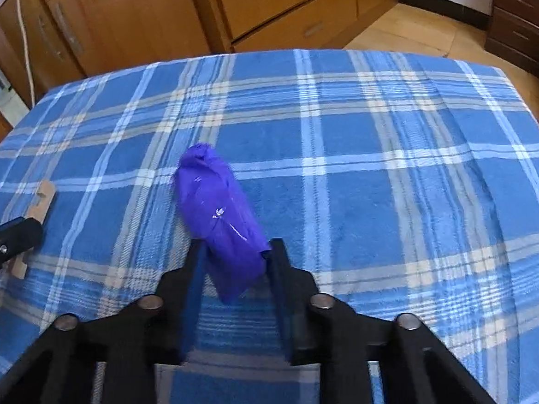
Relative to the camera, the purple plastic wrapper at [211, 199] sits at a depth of 0.13 m.
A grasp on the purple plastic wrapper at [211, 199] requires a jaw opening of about 0.03 m.
